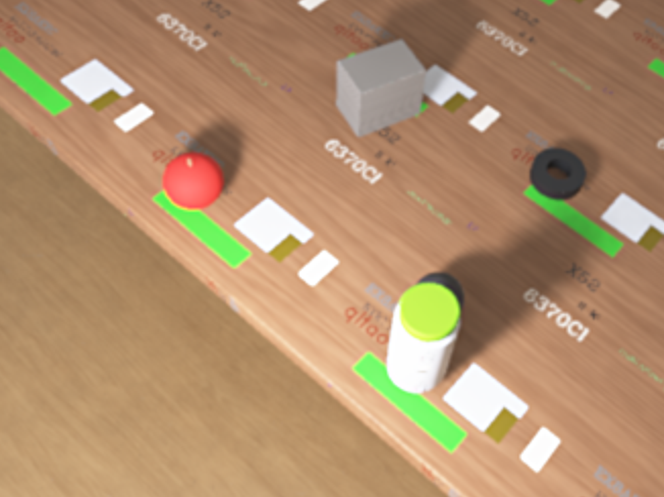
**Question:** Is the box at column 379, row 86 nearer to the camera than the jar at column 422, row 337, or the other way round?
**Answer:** the jar

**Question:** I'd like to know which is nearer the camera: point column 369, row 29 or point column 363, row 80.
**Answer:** point column 363, row 80

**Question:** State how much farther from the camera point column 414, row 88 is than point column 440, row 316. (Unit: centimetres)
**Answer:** 24.6cm

